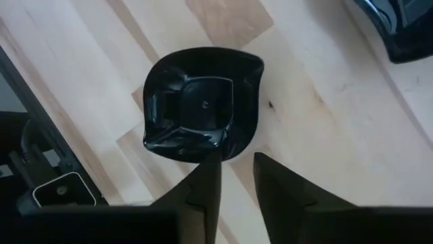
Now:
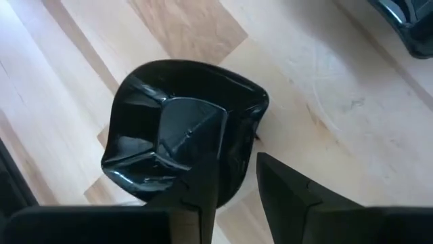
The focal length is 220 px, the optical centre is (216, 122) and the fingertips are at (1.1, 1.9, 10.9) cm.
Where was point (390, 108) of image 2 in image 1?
[369, 93]
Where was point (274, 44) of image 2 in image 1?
[293, 34]
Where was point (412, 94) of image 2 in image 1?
[385, 85]
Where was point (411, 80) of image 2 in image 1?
[386, 74]
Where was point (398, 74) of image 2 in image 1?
[378, 69]
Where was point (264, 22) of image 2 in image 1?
[288, 15]
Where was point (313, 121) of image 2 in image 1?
[315, 97]
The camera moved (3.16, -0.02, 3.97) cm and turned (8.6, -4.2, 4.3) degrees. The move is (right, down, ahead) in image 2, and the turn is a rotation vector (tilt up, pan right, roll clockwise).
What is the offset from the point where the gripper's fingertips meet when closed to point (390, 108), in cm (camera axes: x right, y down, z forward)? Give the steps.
Same point in image 1: (369, 93)
Lens distortion: small
With the camera's turn undone = (369, 93) rotated by (-8.6, 4.2, -4.3) degrees = (391, 113)
Parallax in y = 113 − 108 = 5 px, too small to triangulate
Estimated depth ≈ 10.6 cm
Right of the camera = (x − centre x) × depth ÷ focal length = (390 − 216) × 10.6 ÷ 220 = 8.4 cm
Down from the camera = (y − centre y) × depth ÷ focal length = (108 − 122) × 10.6 ÷ 220 = -0.7 cm
From the fingertips = (right, down, depth) − fingertips = (8.4, -0.7, 10.6) − (1.1, 1.9, 10.9) = (7.3, -2.6, -0.3) cm
Between the fingers? no
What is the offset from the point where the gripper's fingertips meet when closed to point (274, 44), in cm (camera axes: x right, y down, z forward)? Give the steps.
Same point in image 1: (293, 34)
Lens distortion: small
With the camera's turn undone = (293, 34) rotated by (-8.6, 4.2, -4.3) degrees = (302, 63)
Parallax in x = 302 − 274 = 28 px
Pixels from centre = 302 − 216 = 86 px
Depth = (focal length × move right − pixels from centre × move ahead) ÷ parallax = (220 × 3.16 − 86 × 3.97) ÷ 28 = (695.2 − 341.42) ÷ 28 = 353.78 ÷ 28 = 12.6 cm
Right of the camera = (x − centre x) × depth ÷ focal length = (274 − 216) × 12.6 ÷ 220 = 3.3 cm
Down from the camera = (y − centre y) × depth ÷ focal length = (44 − 122) × 12.6 ÷ 220 = -4.5 cm
From the fingertips = (right, down, depth) − fingertips = (3.3, -4.5, 12.6) − (1.1, 1.9, 10.9) = (2.2, -6.4, 1.7) cm
Between the fingers? no
